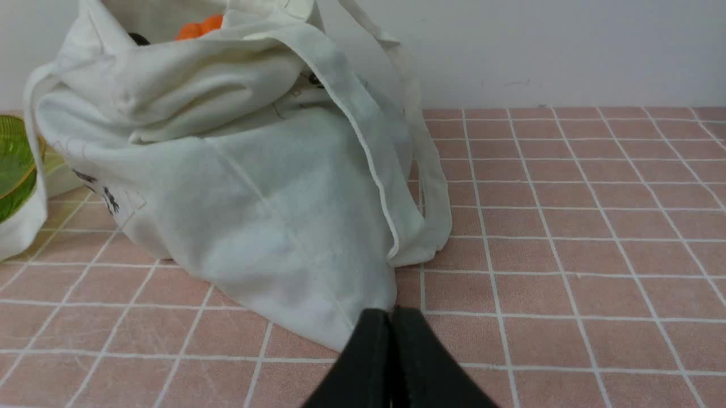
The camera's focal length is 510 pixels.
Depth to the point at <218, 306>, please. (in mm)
It's roughly 339mm from the lens.
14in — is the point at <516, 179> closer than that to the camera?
no
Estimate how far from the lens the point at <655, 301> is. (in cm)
Depth: 33.2cm.
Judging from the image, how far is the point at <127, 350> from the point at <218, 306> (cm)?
Approximately 5.7cm.
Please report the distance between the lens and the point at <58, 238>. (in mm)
406mm, roughly.
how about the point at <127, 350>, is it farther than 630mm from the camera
no
